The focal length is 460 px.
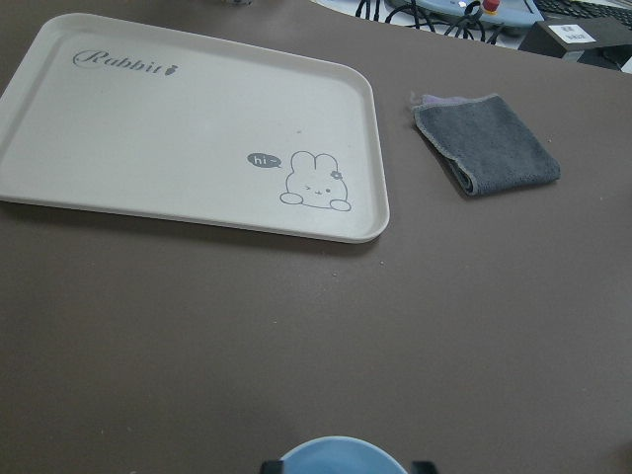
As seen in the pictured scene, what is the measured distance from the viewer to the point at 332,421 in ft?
0.922

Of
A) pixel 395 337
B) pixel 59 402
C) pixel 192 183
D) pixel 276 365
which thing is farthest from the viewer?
pixel 192 183

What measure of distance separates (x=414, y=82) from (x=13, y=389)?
457mm

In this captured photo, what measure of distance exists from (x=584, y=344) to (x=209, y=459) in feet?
0.960

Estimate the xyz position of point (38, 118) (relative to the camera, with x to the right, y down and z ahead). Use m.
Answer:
(-0.217, -0.094, 0.356)

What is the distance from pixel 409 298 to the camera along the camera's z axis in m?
0.345

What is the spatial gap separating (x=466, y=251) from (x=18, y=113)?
37.4cm

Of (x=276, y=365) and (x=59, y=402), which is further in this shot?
(x=276, y=365)

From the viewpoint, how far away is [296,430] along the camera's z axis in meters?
0.273

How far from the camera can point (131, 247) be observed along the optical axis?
31.5 centimetres

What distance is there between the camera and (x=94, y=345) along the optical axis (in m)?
0.273

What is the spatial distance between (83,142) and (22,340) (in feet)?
0.525

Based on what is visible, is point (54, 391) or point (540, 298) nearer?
point (54, 391)

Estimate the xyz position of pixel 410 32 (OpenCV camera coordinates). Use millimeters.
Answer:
(116, -258, 571)

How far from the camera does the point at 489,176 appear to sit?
0.430 m

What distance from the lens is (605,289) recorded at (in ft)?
1.312

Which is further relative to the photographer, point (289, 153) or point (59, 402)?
point (289, 153)

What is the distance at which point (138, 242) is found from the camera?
319 millimetres

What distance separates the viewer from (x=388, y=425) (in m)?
0.288

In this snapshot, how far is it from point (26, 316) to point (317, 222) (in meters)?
0.205

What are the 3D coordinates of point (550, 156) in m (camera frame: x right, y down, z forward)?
(0.240, -0.086, 0.471)

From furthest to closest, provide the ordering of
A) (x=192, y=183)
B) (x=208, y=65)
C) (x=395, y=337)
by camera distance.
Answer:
1. (x=208, y=65)
2. (x=192, y=183)
3. (x=395, y=337)

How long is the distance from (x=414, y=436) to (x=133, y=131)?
0.309 meters
